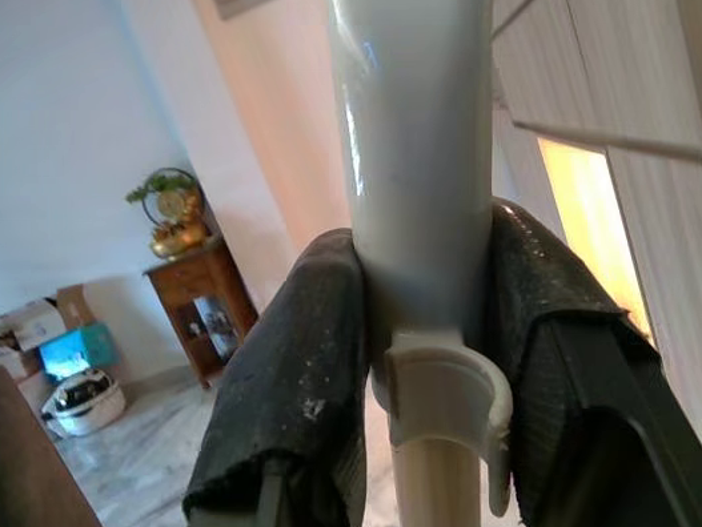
the spot at pixel <584, 29> camera range (cm): 98.0
spatial distance the spot at pixel <613, 123> to the spot at pixel <584, 29> (cm): 18.1
true distance the spot at pixel <672, 194> to the spot at pixel <422, 169> (cm): 92.5
d_depth(the spot at pixel <661, 210>, the spot at pixel <458, 124>) (cm): 83.9
depth to the spot at pixel <613, 123> (cm): 99.6
depth of the spot at pixel <672, 194> (cm): 84.2
